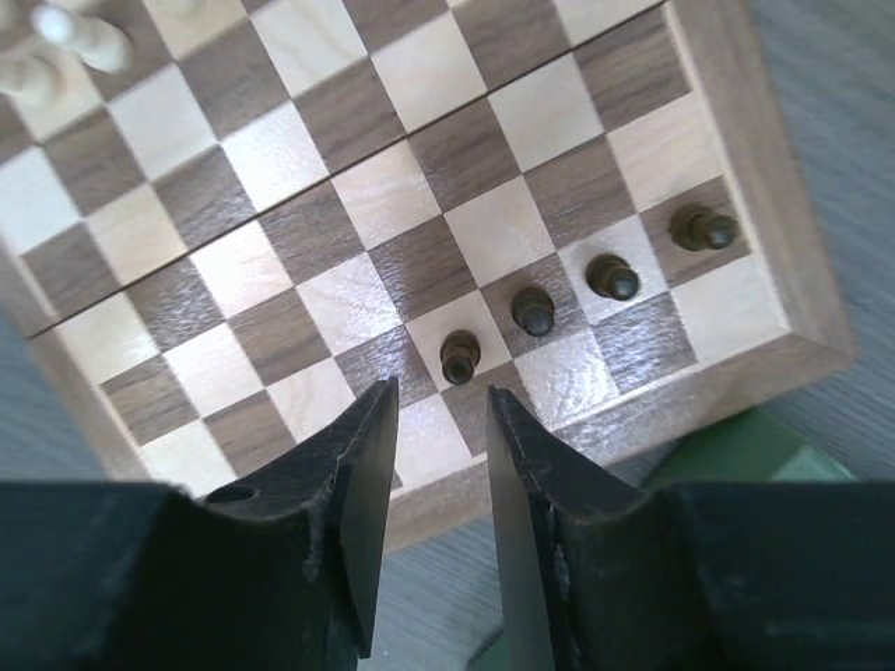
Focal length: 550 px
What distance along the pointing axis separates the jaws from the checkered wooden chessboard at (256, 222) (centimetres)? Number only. 7.5
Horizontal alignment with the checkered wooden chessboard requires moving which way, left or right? left
